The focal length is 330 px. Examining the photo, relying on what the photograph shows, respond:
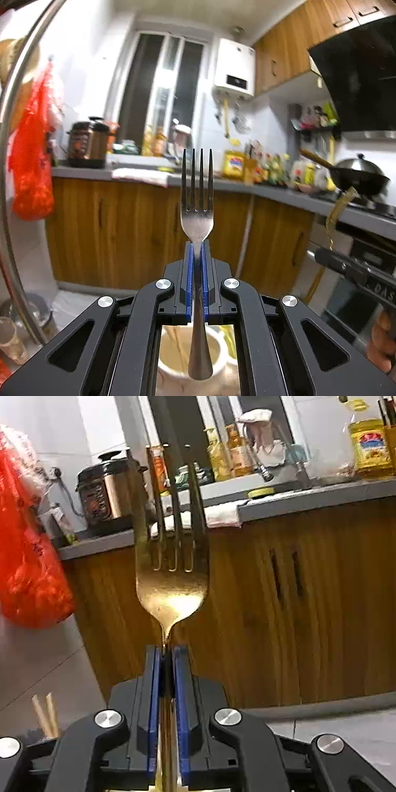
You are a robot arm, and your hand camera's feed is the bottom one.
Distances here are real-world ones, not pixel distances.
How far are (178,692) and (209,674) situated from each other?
41.94 inches

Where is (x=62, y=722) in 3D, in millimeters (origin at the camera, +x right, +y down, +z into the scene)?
(-484, 478, 1051)

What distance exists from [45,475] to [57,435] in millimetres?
453

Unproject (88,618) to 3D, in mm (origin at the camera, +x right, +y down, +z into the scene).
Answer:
(-414, 97, 1181)

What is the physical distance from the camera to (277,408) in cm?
139.8

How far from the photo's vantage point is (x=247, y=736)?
0.243 feet

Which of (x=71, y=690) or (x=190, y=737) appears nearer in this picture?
(x=190, y=737)

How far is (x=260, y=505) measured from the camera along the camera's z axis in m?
0.868

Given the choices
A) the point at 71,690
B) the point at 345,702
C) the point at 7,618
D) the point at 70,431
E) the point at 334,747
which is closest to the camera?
the point at 334,747

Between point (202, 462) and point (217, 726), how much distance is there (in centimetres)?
162.3

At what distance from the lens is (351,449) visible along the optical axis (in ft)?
3.837

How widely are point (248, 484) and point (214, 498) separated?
0.560 feet

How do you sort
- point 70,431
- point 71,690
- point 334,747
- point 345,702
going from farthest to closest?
1. point 70,431
2. point 71,690
3. point 345,702
4. point 334,747

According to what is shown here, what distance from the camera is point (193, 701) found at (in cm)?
8.7

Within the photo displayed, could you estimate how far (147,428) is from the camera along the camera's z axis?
5.173 feet

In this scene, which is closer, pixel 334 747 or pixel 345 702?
pixel 334 747

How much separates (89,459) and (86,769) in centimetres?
157.7

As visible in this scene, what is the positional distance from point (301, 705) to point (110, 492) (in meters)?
1.030

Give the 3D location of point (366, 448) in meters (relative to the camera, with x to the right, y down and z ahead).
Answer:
(0.670, -0.547, 1.049)

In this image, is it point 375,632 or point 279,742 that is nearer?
point 279,742

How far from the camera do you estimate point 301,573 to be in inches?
36.34

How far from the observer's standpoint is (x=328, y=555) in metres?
0.885

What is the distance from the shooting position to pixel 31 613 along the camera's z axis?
0.861 metres
